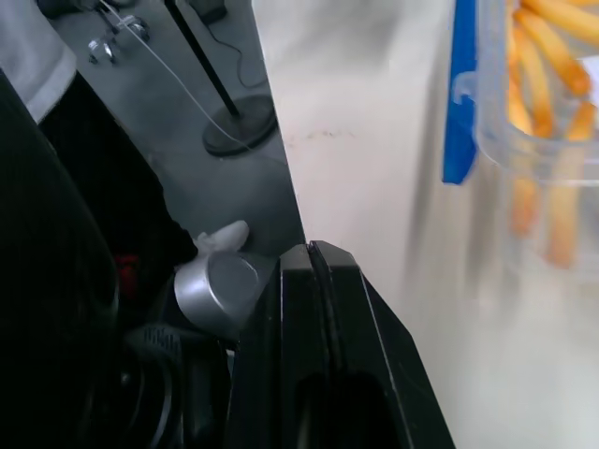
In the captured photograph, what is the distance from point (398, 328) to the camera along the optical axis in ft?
0.221

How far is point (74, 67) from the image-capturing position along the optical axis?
60.5cm

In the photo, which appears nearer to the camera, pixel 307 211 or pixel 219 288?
pixel 307 211

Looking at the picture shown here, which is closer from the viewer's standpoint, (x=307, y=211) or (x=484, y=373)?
(x=484, y=373)

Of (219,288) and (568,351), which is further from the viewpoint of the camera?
(219,288)

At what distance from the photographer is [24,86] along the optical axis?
1.738ft

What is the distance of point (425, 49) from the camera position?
0.859 feet

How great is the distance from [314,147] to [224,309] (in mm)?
192

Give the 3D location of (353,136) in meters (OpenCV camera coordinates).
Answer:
(0.039, -0.056, 0.241)

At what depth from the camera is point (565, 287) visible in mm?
142

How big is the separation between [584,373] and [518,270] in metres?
0.042

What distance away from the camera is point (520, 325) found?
141 mm

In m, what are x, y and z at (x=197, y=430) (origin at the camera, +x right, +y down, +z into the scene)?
(-0.069, 0.151, 0.265)

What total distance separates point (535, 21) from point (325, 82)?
0.146 metres

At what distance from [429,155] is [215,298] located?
24.3 cm

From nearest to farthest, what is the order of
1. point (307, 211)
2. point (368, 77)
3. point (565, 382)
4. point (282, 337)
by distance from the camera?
point (282, 337), point (565, 382), point (307, 211), point (368, 77)

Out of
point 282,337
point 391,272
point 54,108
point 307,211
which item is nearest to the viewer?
point 282,337

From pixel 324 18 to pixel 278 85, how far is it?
0.092 meters

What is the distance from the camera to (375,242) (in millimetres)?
188

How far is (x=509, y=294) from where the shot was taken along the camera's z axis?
149mm

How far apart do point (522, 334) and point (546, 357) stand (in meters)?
0.010

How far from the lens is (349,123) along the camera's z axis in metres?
0.250

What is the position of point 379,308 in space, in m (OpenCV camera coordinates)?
(0.016, 0.016, 0.070)
